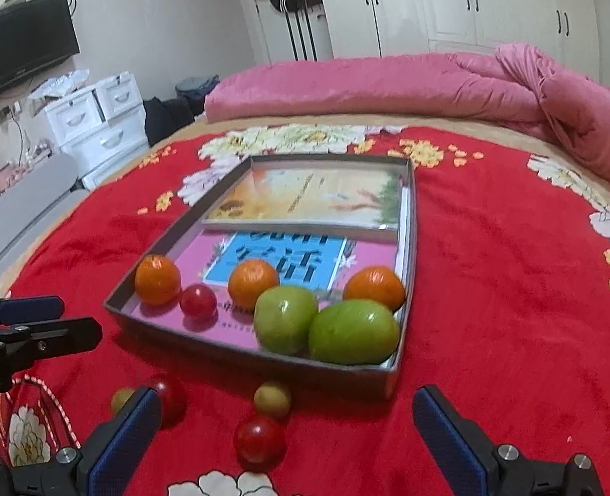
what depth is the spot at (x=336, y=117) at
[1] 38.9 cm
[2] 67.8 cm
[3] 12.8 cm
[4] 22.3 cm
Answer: 2
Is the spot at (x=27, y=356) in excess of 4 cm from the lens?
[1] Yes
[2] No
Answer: 1
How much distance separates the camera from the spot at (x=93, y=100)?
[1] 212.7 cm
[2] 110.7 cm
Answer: 2
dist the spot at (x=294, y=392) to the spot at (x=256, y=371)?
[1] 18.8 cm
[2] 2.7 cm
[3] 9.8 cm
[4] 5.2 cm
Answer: 2
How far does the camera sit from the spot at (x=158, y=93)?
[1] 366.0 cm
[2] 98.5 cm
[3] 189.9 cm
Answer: 3
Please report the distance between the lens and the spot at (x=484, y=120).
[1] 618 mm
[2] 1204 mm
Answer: 1
